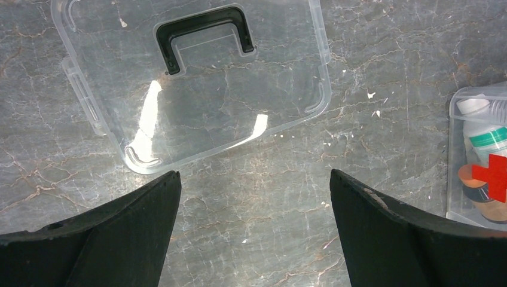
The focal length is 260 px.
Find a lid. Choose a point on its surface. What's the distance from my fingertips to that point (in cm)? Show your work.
Where the fingertips would meet: at (254, 176), depth ≈ 14.9 cm
Lid: at (198, 75), depth ≈ 25.1 cm
Ahead = object depth - fingertip depth = 25.1 - 14.9 = 10.2 cm
Right of the fingertips ≈ -5.6 cm
Down from the fingertips ≈ -8.6 cm
Total distance = √(ahead² + right² + down²) = √(10.2² + (-5.6)² + (-8.6)²) = 14.5 cm
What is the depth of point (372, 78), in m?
0.299
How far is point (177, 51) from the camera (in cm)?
22.3
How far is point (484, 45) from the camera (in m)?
0.328
